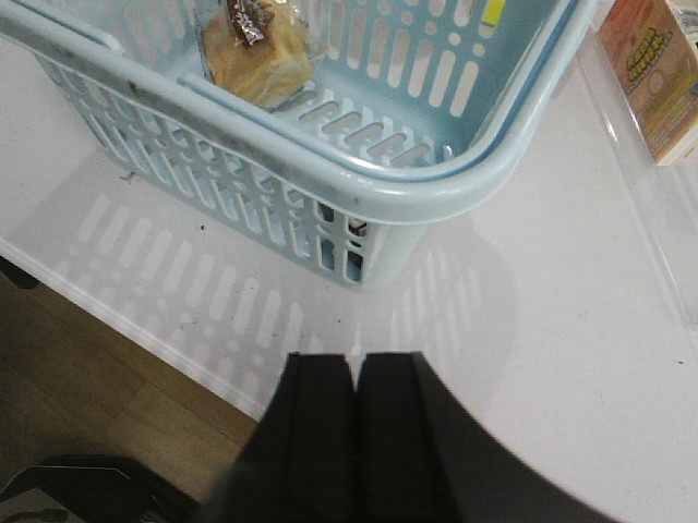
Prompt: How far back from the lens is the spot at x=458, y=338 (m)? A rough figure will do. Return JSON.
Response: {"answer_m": 0.38}

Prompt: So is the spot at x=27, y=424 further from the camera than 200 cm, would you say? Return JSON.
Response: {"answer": false}

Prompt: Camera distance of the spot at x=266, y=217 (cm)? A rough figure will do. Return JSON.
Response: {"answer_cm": 34}

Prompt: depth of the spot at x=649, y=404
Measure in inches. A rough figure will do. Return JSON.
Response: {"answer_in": 14}

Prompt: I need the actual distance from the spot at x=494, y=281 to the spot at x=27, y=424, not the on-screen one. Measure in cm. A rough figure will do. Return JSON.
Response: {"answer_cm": 104}

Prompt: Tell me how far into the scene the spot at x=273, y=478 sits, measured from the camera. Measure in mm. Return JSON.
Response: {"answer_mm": 76}

